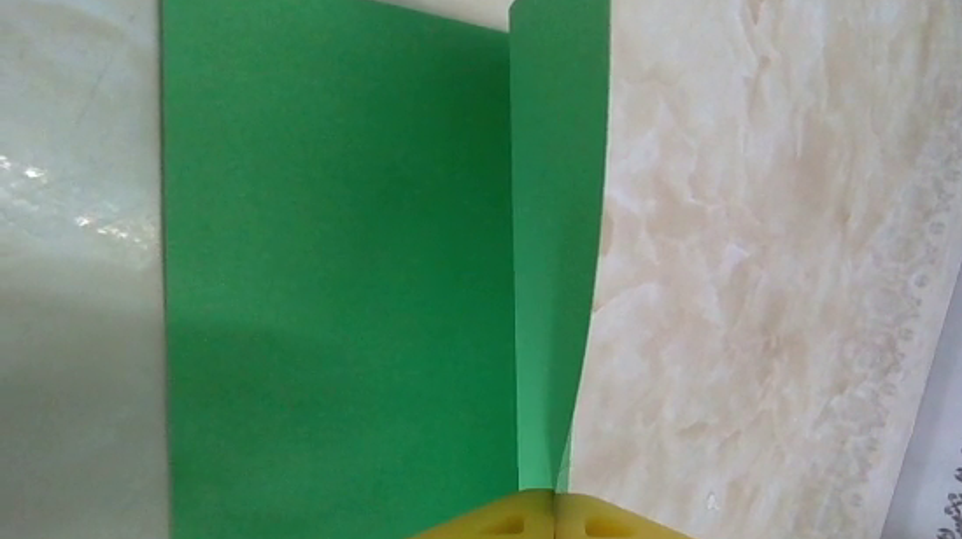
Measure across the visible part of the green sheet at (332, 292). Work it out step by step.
Actual size ≈ 6.1 cm
Opposite edges: (167, 295), (591, 288)
Size in the image = √((591 - 167)² + (295 - 288)²) = 424 px
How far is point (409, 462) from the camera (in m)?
0.140
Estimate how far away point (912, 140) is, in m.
0.402
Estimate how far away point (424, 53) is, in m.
0.122
